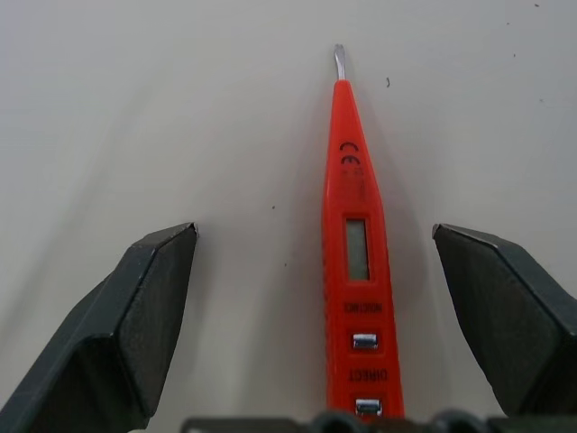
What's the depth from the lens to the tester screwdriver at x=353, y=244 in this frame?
90 millimeters
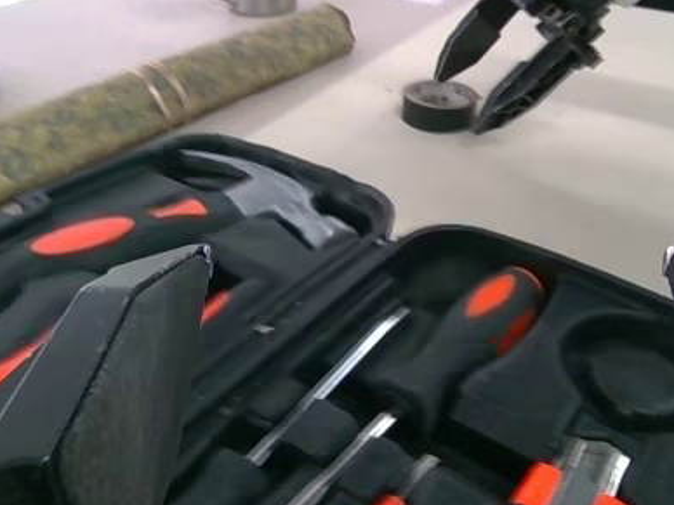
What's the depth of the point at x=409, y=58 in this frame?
549 millimeters
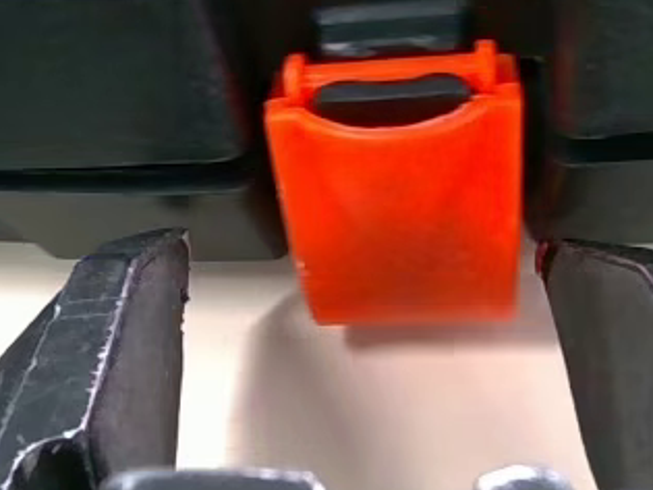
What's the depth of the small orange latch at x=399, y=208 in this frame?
89 millimeters
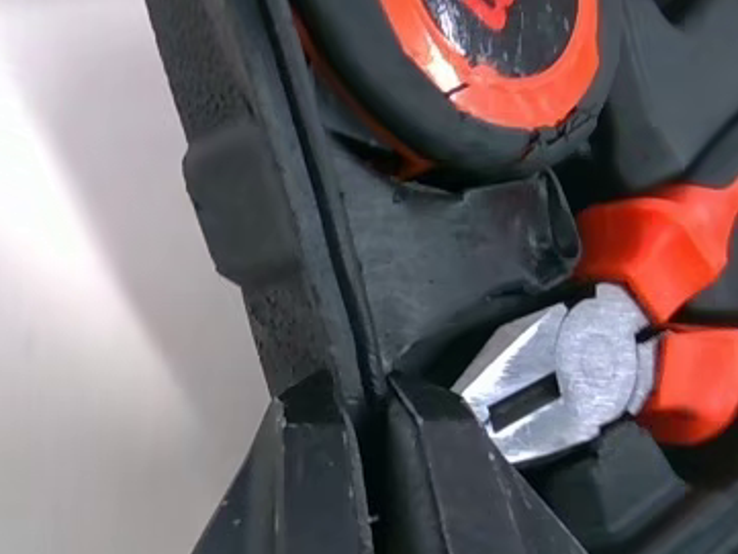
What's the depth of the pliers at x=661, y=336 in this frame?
129 millimeters
